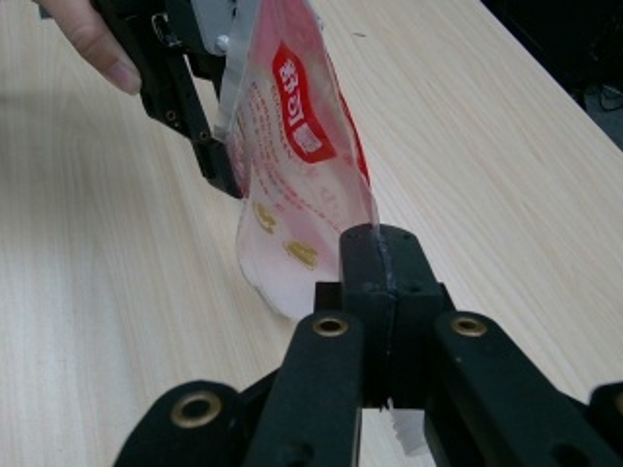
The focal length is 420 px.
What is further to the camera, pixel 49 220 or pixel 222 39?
pixel 49 220

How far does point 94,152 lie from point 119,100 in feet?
0.210

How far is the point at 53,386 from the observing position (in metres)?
0.263

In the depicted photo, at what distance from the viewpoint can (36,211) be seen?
0.322 m

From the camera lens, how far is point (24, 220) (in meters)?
0.317

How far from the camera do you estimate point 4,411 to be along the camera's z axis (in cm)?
25.3

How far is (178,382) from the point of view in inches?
10.70

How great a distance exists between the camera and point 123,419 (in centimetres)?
25.8

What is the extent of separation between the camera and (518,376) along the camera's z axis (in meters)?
0.058

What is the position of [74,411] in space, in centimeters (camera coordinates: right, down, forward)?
(-13.9, 10.5, 25.7)

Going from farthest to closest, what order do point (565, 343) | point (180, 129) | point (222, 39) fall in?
point (565, 343) → point (180, 129) → point (222, 39)

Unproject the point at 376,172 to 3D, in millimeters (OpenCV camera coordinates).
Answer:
(60, -56, 385)

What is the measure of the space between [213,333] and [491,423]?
0.259m

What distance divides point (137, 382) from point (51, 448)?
0.173ft

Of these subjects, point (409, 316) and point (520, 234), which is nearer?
point (409, 316)

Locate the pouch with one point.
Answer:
(296, 183)

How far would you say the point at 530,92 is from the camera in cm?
48.1

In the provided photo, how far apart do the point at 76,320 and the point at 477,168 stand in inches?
14.11
